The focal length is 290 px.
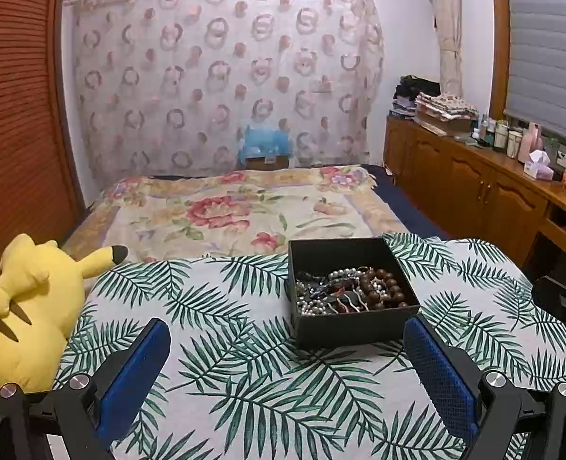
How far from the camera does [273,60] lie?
1.839m

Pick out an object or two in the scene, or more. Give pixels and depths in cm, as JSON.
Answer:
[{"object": "palm-print table", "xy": [241, 413], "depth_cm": 23.0}, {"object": "open black box", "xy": [355, 325], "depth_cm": 27.4}]

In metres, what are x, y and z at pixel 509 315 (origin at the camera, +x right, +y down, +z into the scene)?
(0.320, 0.118, 0.307)

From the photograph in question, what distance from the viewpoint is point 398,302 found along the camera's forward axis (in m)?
0.301

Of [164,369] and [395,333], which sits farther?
[395,333]

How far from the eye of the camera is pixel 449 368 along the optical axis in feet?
0.234

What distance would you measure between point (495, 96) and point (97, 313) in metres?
2.231

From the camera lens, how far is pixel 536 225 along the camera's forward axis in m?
0.937

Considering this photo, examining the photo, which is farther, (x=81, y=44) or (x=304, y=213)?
(x=81, y=44)

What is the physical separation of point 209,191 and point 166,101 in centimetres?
100.4

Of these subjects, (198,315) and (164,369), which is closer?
(164,369)

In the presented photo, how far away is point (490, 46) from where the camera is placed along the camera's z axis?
1311 mm

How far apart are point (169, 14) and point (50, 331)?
204.1 cm

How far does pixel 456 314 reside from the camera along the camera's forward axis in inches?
12.74

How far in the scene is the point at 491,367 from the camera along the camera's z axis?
247 mm

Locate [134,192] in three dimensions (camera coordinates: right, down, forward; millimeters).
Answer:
(-721, -184, 1278)

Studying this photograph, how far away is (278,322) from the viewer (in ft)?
1.074

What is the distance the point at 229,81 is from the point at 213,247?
145.1 centimetres
